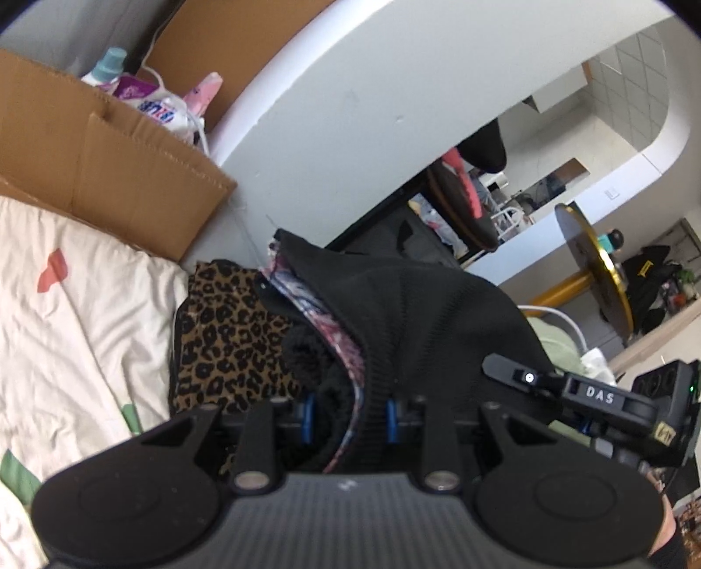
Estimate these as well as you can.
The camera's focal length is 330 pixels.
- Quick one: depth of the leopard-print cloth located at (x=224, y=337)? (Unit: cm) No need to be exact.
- Approximately 42 cm
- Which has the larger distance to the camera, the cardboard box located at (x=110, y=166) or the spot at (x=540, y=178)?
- The spot at (x=540, y=178)
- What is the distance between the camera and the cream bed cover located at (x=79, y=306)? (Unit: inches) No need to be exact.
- Approximately 13 in
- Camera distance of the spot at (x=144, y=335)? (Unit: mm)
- Approximately 391 mm
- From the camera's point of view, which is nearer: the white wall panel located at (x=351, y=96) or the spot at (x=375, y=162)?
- The white wall panel located at (x=351, y=96)
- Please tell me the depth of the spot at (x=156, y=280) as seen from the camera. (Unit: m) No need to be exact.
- Approximately 0.43 m
